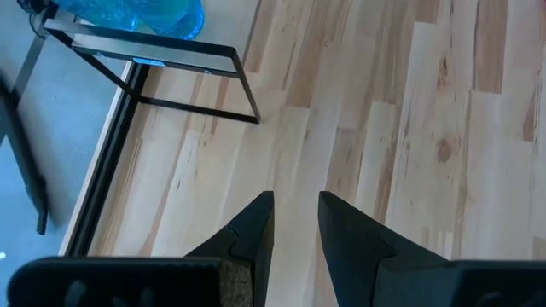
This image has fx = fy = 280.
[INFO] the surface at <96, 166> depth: 41.2 cm
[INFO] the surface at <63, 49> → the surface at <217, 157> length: 166.4 cm
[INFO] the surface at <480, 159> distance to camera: 37.7 cm
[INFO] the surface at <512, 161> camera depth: 37.2 cm
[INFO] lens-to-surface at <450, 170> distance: 37.8 cm
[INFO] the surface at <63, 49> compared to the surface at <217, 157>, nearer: The surface at <217, 157>
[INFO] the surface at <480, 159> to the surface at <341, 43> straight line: 26.1 cm
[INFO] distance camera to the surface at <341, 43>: 43.4 cm
